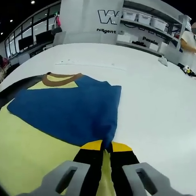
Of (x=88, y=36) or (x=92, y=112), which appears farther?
(x=88, y=36)

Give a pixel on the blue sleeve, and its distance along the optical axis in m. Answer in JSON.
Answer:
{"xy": [71, 112], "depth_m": 0.151}

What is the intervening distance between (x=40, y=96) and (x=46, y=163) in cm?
15.3

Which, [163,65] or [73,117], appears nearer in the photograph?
[73,117]

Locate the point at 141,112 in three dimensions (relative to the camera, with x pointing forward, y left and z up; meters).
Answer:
(0.161, -0.091, -0.029)

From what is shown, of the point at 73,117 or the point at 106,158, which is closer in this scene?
the point at 106,158

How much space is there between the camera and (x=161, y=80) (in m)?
0.272

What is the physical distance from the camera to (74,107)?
159mm

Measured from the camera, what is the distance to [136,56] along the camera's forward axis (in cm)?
49.6

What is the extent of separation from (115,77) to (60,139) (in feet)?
0.722

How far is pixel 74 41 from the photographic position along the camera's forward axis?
0.846 metres

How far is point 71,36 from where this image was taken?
2.663 feet

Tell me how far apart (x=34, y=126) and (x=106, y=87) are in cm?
17.5

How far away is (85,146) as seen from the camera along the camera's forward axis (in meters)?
0.085

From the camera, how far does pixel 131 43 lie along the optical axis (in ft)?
4.721

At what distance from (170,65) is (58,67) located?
891 millimetres

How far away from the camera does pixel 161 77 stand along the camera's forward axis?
0.294 metres

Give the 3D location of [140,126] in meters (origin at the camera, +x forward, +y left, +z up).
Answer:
(0.136, -0.077, -0.052)
